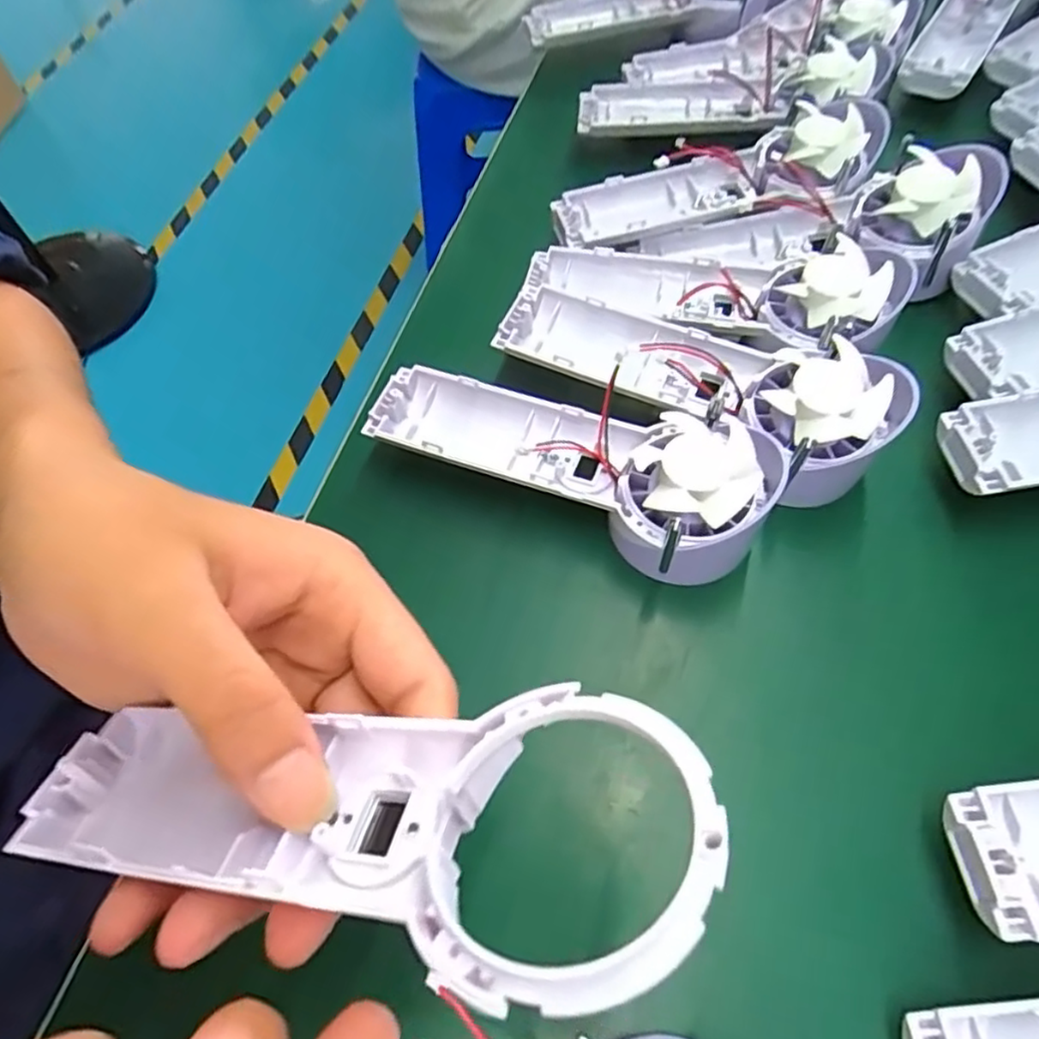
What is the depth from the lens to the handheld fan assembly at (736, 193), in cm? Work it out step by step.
Edge pixels: (553, 227), (888, 136)
Physical size across the view: about 18.9 cm
Size in the image = sqrt((888 - 553)^2 + (227 - 136)^2) = 347 px
Focal length: about 680 px
Distance = focal length * physical size / size in the image = 680 * 18.9 / 347 = 37.0 cm
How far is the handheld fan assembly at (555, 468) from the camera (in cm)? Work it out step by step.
Edge pixels: (398, 369), (752, 545)
Physical size across the view: about 17.1 cm
Size in the image = sqrt((752 - 398)^2 + (545 - 369)^2) = 395 px
Distance = focal length * physical size / size in the image = 680 * 17.1 / 395 = 29.4 cm
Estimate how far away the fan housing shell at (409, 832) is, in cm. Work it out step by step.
Edge pixels: (81, 736), (697, 946)
Physical size across the view: about 14.5 cm
Size in the image = sqrt((697 - 81)^2 + (946 - 736)^2) = 651 px
Distance = focal length * physical size / size in the image = 680 * 14.5 / 651 = 15.1 cm
